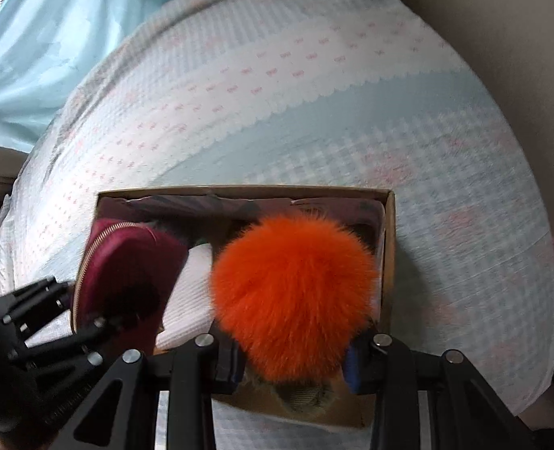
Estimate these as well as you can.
Measure point column 408, row 274 to point column 452, row 214, straight line.
(A) 15.9 cm
(B) 11.2 cm
(C) 5.5 cm
(D) 7.8 cm
D
In terms of distance from the camera, by what margin does point column 79, row 189 exceed point column 321, row 55?
(A) 22.2 cm
(B) 40.2 cm
(C) 6.8 cm
(D) 12.3 cm
D
Point column 212, row 341 is less than 10 cm from camera, true?
(A) No
(B) Yes
B
Does point column 217, row 139 appear closer to the camera than point column 452, row 214 in this picture?
(A) No
(B) Yes
A
the camera and point column 408, row 274 more than 33 cm apart?
(A) Yes
(B) No
B
Point column 290, row 202 is how far from the camera?
(A) 16.5 cm
(B) 10.1 cm
A
Q: distance between point column 212, row 341 and point column 290, row 202?
(A) 18.1 cm
(B) 6.5 cm
(C) 3.9 cm
(D) 10.8 cm
D
